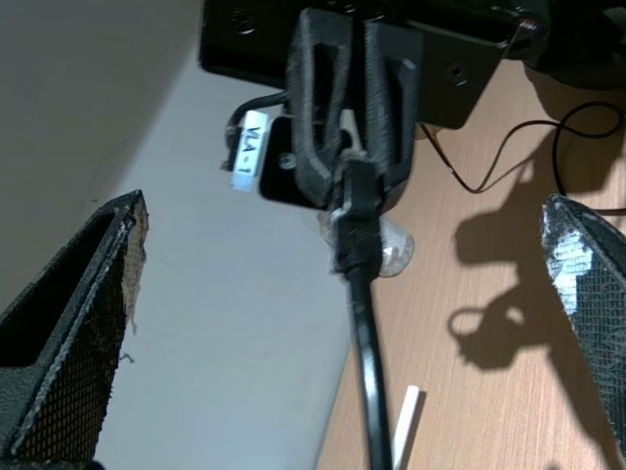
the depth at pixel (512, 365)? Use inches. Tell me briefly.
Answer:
Pixel (512, 365) has a depth from the camera of 19.5 in.
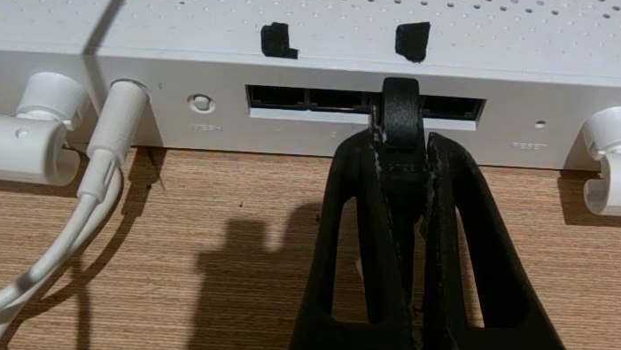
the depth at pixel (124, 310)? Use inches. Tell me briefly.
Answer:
Pixel (124, 310) has a depth from the camera of 6.0 in.
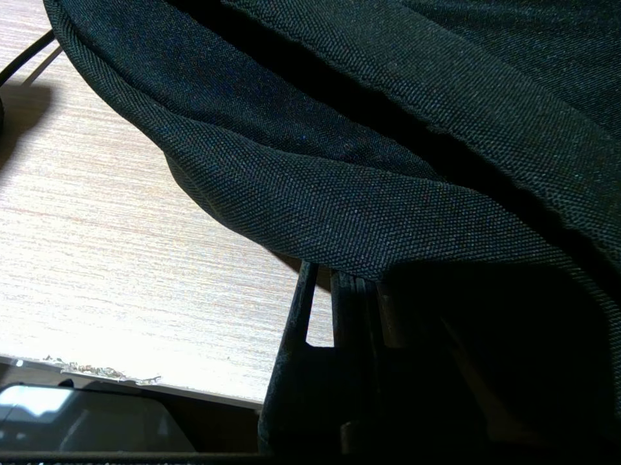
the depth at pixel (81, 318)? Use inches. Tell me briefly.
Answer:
Pixel (81, 318) has a depth from the camera of 7.8 in.
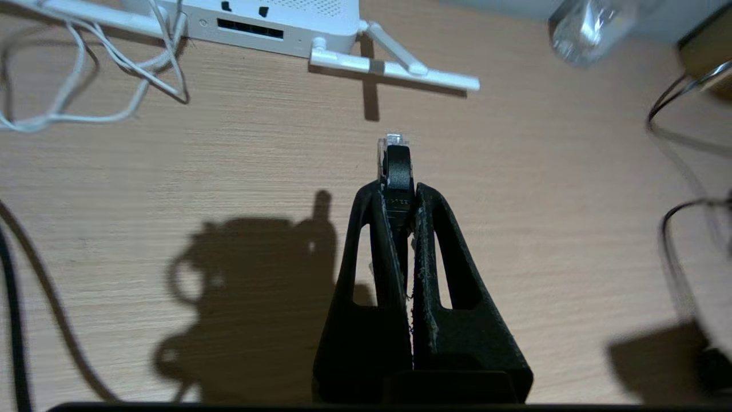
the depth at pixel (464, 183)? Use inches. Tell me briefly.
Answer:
Pixel (464, 183) has a depth from the camera of 12.8 in.
